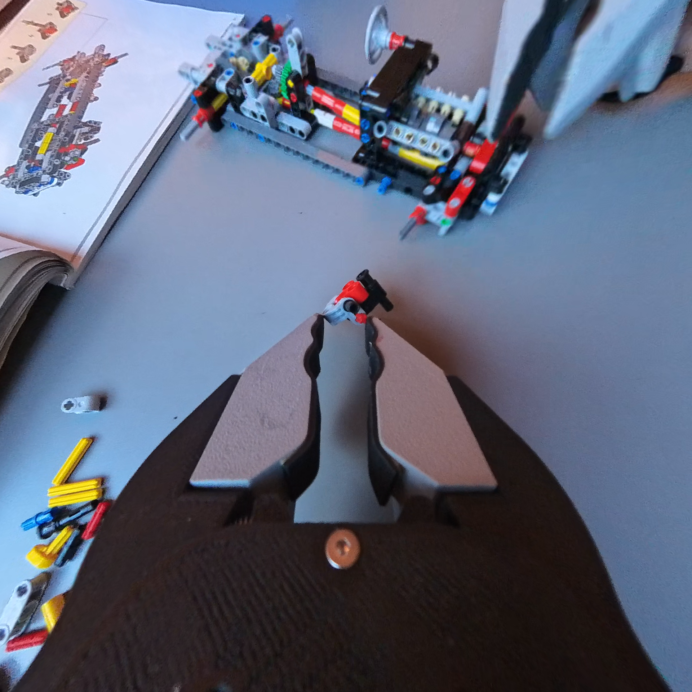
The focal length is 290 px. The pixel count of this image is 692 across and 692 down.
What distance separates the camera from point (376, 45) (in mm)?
169

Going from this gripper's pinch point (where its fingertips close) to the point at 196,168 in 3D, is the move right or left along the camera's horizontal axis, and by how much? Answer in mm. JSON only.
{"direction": "left", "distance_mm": 106}

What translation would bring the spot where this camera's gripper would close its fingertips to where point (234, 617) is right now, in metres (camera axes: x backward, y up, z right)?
(0.110, -0.055, -0.016)

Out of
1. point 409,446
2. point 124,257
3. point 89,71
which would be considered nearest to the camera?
point 409,446

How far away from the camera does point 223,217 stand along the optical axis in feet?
0.631

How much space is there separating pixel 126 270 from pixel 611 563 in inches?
11.73

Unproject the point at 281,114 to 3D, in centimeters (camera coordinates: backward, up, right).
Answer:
(-20.4, 16.3, -4.6)

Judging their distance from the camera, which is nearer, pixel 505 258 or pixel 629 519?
pixel 629 519

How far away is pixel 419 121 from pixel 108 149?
21.6cm

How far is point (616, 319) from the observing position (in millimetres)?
162

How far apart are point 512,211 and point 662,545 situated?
7.39 inches

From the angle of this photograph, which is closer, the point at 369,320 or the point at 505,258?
the point at 369,320

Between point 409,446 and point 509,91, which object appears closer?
point 409,446

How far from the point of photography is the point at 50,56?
242 millimetres

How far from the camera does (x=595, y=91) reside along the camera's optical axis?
0.369ft

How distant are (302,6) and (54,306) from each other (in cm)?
32.1

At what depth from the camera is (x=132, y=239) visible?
18.9 cm

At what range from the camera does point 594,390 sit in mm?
151

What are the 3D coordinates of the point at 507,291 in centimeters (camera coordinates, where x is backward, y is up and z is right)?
(-17.0, 3.2, 9.5)

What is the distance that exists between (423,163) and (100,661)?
21.7cm

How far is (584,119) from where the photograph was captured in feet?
0.679

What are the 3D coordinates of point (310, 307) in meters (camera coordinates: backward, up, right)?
(-0.171, 0.023, -0.021)

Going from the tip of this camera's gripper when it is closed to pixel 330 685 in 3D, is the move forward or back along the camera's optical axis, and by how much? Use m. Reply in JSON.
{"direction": "back", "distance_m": 0.115}

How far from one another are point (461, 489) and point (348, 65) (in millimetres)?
308

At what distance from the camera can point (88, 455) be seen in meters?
0.150

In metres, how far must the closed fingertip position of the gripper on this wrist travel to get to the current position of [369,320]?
0.030

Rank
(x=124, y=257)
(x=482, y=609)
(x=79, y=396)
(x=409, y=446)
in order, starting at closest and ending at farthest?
(x=482, y=609) < (x=409, y=446) < (x=79, y=396) < (x=124, y=257)
